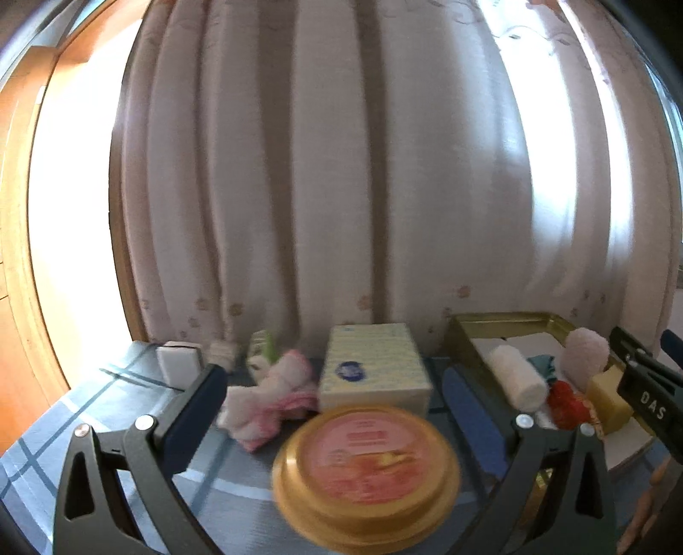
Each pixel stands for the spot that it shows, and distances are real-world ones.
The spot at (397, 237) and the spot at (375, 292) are 7.2 centimetres apart.
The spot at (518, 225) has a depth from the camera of 26.4 centimetres.
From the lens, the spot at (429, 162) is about 25.0 centimetres away.
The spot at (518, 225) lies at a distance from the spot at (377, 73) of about 25.4 centimetres.
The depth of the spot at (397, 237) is 28.6 centimetres.
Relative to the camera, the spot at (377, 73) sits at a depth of 22.2 centimetres.
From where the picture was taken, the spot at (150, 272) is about 30.1 centimetres away.
